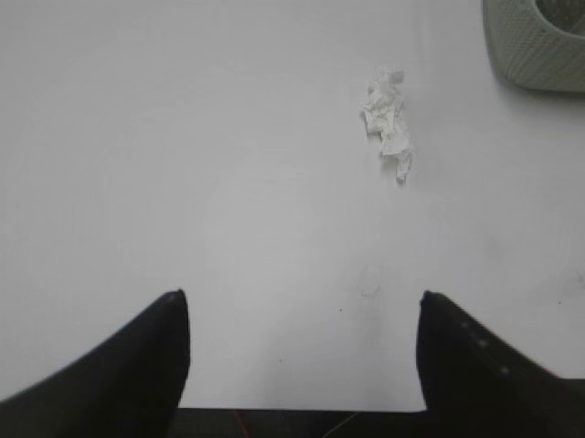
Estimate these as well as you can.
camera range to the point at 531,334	35.5 centimeters.
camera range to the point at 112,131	40.5 centimeters.
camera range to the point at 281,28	43.1 centimeters.
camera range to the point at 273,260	37.2 centimeters.
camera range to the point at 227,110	40.9 centimeters.
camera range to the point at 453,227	37.8 centimeters.
